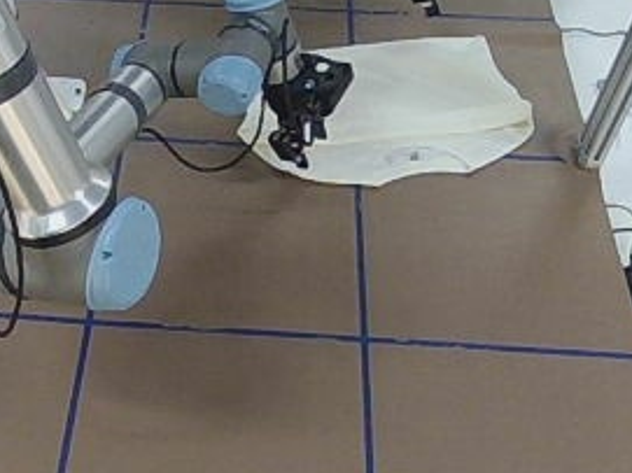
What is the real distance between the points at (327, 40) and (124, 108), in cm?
69.0
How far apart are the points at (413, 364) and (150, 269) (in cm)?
47.8
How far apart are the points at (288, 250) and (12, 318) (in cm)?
43.0
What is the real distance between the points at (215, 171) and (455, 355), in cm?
50.1
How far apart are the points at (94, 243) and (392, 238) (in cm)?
65.5
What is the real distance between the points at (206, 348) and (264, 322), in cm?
9.7
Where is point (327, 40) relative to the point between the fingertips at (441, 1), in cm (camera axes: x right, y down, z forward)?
-19.5, 4.3, 7.9
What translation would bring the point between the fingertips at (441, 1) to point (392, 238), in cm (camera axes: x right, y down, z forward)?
-13.4, 45.8, -20.9
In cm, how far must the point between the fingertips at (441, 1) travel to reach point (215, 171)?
54.6
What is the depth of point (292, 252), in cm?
133.0
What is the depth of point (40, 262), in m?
0.86
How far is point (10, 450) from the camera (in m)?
1.13
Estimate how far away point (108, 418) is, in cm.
115.9
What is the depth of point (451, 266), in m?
1.31
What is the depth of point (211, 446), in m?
1.14
